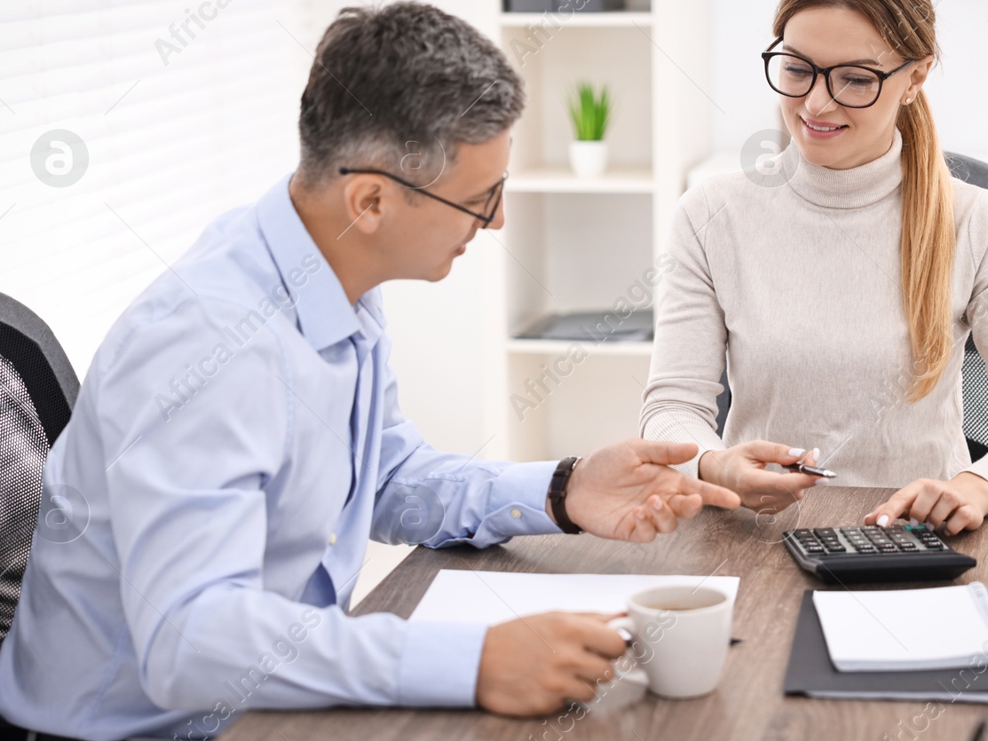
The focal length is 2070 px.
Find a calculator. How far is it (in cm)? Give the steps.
Location: (874, 554)
Edge pixels: (785, 547), (976, 562)
Size in the image = sqrt((976 - 785)**2 + (562 - 547)**2) = 192 px
Physical size ~ 20.3 cm
Depth = focal length * physical size / size in the image = 2070 * 20.3 / 192 = 218.9 cm
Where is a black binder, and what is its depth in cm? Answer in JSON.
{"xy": [947, 682], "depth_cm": 192.9}
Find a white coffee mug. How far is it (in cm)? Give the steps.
Location: (678, 637)
Edge pixels: (666, 587), (696, 696)
Size in the image = sqrt((696 - 666)**2 + (696 - 587)**2) = 113 px
Physical size ~ 10.4 cm
Depth = focal length * physical size / size in the image = 2070 * 10.4 / 113 = 190.5 cm
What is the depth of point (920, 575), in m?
2.175
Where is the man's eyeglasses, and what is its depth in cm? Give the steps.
Location: (481, 216)
Edge pixels: (339, 169), (498, 206)
Size in the image = sqrt((498 - 339)**2 + (206 - 169)**2) = 163 px
Physical size ~ 17.7 cm
Depth = focal length * physical size / size in the image = 2070 * 17.7 / 163 = 224.8 cm
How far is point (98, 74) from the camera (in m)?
3.524
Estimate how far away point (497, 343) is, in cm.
444.1
